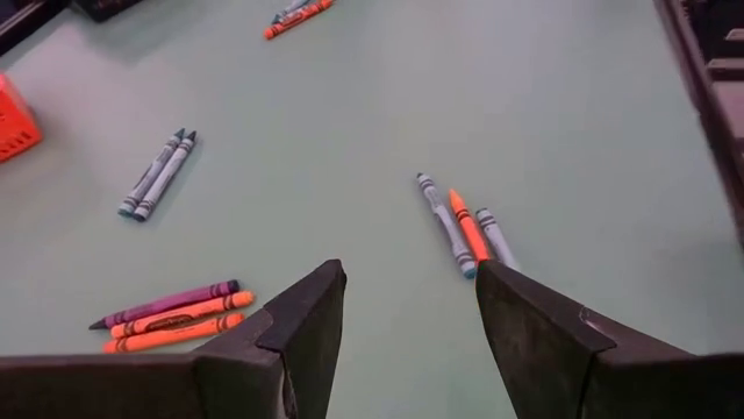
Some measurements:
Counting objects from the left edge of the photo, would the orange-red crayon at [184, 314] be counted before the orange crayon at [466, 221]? yes
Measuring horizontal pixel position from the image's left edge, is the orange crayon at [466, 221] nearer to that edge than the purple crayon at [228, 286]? no
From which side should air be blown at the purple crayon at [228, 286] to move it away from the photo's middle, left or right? right
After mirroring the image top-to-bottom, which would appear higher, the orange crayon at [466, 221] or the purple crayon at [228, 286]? the purple crayon
